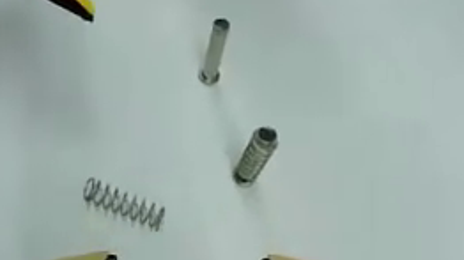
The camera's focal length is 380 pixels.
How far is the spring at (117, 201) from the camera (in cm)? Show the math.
Physical size ≈ 5.5 cm
Edge pixels: (83, 187), (162, 221)
Size in the image = sqrt((162 - 83)^2 + (221 - 187)^2) = 86 px
Distance = focal length * physical size / size in the image = 380 * 5.5 / 86 = 24.3 cm
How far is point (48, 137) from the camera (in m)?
0.255
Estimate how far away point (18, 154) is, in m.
0.245
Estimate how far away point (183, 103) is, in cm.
28.4
